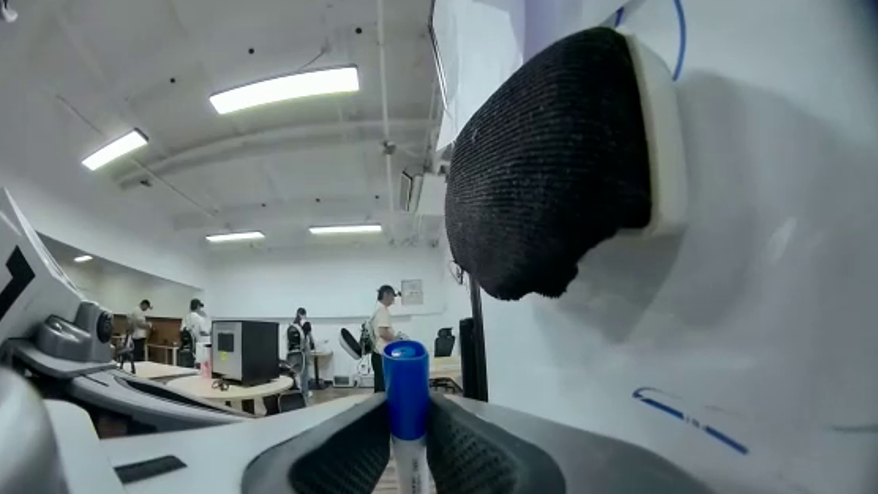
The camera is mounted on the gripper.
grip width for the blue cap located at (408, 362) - 1.7 centimetres
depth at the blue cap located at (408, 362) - 9.4 centimetres
